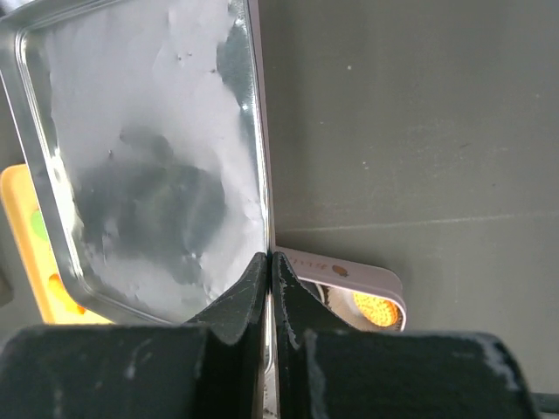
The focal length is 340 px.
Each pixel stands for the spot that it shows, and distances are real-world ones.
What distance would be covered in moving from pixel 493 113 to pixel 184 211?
257 millimetres

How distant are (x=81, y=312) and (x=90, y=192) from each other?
0.301 metres

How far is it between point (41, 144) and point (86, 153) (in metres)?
0.043

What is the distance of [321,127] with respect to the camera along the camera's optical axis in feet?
1.029

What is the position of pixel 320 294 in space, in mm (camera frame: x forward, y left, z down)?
(317, -38, 76)

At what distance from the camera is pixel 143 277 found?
0.213 m

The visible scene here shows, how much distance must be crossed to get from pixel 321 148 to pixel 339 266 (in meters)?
0.113

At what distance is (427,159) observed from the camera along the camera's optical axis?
0.298 metres

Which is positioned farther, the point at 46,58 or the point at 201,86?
the point at 46,58

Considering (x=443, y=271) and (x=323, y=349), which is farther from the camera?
(x=443, y=271)

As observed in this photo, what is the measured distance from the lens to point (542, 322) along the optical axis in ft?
1.015

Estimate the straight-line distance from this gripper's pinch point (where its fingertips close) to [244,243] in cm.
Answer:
2.2

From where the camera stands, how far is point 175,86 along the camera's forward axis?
0.168 m

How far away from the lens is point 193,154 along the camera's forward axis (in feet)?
0.565

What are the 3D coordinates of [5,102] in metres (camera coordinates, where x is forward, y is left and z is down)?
(0.397, 0.321, -0.129)

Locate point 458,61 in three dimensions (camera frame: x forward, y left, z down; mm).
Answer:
(273, -145, -122)

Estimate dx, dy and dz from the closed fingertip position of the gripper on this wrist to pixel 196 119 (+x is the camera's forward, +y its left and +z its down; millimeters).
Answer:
(18, 37, -66)

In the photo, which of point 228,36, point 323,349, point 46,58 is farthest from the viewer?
point 46,58

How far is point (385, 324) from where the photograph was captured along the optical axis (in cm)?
31.1

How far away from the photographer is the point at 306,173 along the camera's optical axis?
32.9 cm

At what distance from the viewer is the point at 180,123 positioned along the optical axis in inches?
6.77

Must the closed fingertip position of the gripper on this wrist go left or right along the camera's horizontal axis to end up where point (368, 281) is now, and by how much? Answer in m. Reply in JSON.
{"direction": "right", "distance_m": 0.083}

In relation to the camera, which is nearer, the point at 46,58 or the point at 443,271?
the point at 46,58

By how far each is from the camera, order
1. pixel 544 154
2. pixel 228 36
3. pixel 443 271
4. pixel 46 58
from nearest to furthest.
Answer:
pixel 228 36 → pixel 46 58 → pixel 544 154 → pixel 443 271

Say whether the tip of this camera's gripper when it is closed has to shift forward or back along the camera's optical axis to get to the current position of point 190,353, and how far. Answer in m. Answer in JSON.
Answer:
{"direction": "back", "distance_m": 0.117}

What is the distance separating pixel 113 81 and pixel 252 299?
0.158 meters

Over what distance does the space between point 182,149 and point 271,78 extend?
0.171m
